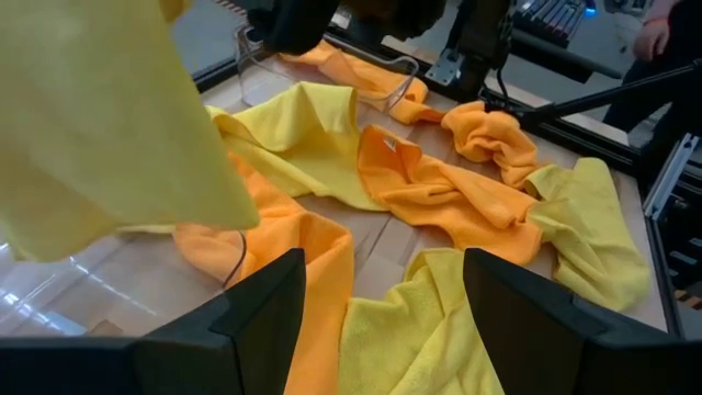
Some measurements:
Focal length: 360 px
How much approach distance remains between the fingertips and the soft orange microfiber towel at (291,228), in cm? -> It's 23.3 centimetres.
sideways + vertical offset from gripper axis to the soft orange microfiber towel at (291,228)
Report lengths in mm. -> Move the gripper 75 millimetres to the left and 94 millimetres down.
